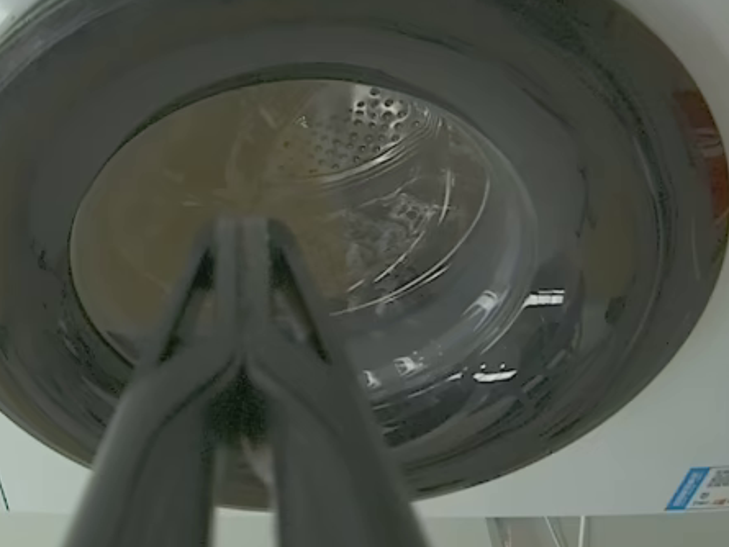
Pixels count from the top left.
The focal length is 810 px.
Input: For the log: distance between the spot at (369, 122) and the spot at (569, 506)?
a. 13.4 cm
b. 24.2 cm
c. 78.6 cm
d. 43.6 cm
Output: d. 43.6 cm
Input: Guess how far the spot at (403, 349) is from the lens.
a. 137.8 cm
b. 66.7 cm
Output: b. 66.7 cm
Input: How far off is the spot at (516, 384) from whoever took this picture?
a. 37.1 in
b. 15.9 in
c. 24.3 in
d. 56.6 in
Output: c. 24.3 in
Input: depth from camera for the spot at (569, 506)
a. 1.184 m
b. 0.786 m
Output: b. 0.786 m
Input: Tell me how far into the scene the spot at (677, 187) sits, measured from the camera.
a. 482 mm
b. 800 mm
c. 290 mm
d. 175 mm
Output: a. 482 mm
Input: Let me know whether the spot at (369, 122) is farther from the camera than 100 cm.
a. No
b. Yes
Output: a. No
